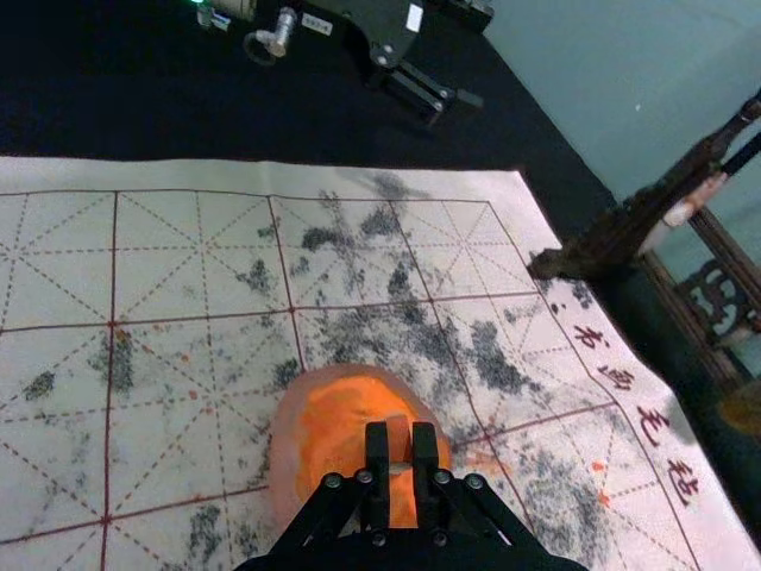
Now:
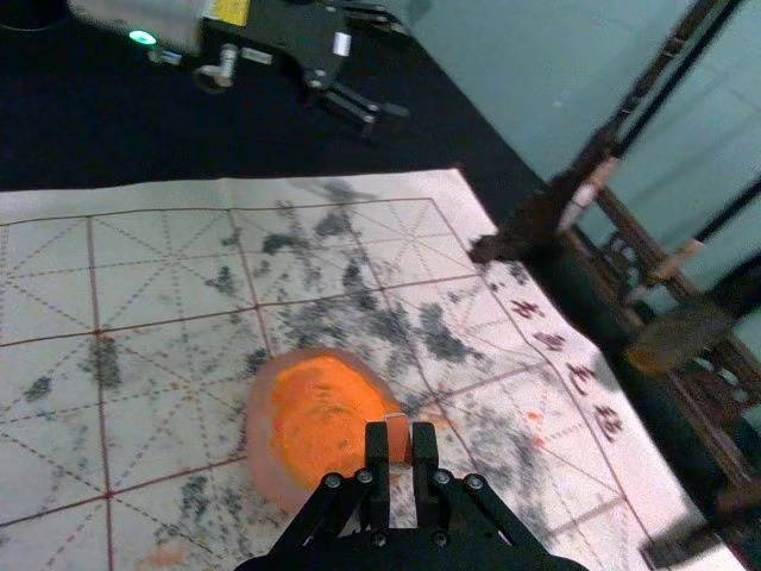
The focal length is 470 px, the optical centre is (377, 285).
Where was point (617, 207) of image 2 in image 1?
[719, 232]
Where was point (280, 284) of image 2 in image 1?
[318, 286]
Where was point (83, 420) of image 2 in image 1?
[87, 427]
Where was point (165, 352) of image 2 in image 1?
[186, 354]
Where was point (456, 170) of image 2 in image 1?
[518, 173]
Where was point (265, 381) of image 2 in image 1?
[295, 398]
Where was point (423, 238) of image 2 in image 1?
[479, 246]
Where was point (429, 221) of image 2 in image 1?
[487, 228]
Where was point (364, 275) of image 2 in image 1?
[412, 283]
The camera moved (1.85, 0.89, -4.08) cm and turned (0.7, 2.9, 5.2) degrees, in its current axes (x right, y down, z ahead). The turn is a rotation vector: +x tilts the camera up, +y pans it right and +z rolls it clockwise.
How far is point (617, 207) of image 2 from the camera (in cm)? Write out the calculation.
Match in image 1: (719, 232)
Lens distortion: small
With the camera's turn undone = (719, 232) rotated by (-0.7, -2.9, -5.2) degrees = (678, 211)
Shift in x = 678 - 617 = 61 px
Pixels from centre = 678 - 377 = 301 px
Depth = (focal length * move right - pixels from centre * move ahead) / shift = (470 * 1.85 - 301 * (-4.08)) / 61 = (869.5 - (-1228.08)) / 61 = 2097.58 / 61 = 34.4 cm
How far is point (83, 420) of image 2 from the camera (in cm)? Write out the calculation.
Match in image 1: (87, 427)
Lens distortion: small
With the camera's turn undone = (87, 427) rotated by (-0.7, -2.9, -5.2) degrees = (67, 466)
Shift in y = 466 - 420 = 46 px
Pixels from centre = 466 - 285 = 181 px
Depth = (focal length * move down - pixels from centre * move ahead) / shift = (470 * 0.89 - 181 * (-4.08)) / 46 = (418.3 - (-738.48)) / 46 = 1156.78 / 46 = 25.1 cm
